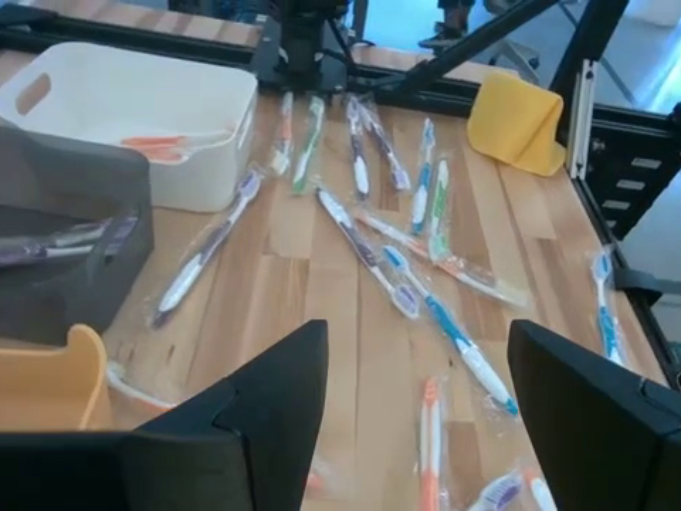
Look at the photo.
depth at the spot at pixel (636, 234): 187 centimetres
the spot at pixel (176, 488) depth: 4 centimetres
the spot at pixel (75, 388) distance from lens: 30 centimetres
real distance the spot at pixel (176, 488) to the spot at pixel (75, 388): 31 centimetres
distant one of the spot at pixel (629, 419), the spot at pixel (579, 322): The spot at pixel (579, 322)
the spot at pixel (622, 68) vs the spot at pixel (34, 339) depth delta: 251 centimetres
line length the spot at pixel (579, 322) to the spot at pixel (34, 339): 44 centimetres
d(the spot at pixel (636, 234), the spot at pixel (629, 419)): 219 centimetres
